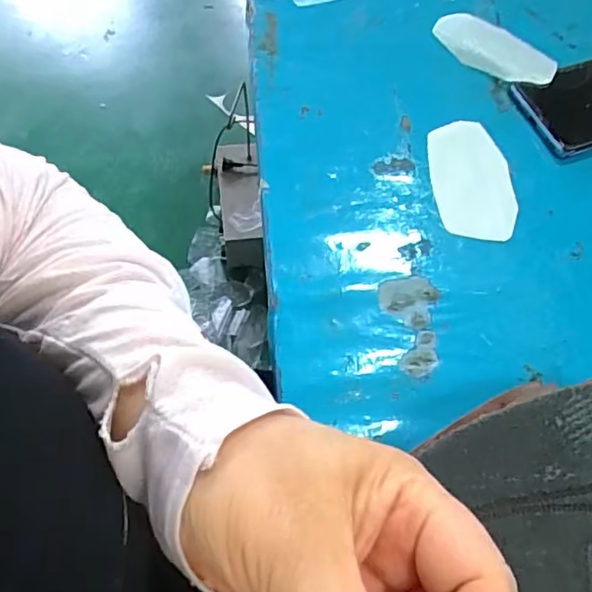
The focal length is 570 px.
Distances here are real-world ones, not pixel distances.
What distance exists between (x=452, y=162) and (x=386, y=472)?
28.0 centimetres

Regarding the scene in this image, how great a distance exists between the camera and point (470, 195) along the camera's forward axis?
1.227 ft

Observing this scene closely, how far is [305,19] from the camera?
0.451 metres

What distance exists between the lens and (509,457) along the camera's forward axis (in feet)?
0.746

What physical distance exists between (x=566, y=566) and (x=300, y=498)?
0.412 ft

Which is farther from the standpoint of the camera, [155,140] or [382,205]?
[155,140]

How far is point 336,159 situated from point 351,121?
3.5 cm

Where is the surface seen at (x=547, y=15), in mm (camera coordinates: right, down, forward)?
(214, -239, 483)

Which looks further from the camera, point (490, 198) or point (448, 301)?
point (490, 198)

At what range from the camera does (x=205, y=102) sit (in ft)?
4.733

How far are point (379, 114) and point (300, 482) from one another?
315mm

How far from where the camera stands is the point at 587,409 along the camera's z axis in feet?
0.758

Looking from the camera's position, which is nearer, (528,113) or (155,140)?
(528,113)

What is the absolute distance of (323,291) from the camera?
344 mm

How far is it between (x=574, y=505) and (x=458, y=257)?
173mm

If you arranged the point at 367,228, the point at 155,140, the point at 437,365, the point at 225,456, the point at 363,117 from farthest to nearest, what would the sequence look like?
the point at 155,140 → the point at 363,117 → the point at 367,228 → the point at 437,365 → the point at 225,456

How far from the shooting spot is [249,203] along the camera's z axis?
1.163 metres

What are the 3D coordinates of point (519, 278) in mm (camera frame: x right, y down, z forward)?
(139, -11, 351)

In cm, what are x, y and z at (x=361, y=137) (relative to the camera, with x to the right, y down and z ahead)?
(4.6, -11.1, 39.9)

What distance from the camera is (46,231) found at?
268mm

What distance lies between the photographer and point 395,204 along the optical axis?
1.215ft

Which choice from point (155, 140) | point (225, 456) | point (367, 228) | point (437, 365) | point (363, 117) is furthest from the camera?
point (155, 140)

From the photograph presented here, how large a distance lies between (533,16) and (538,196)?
197 mm
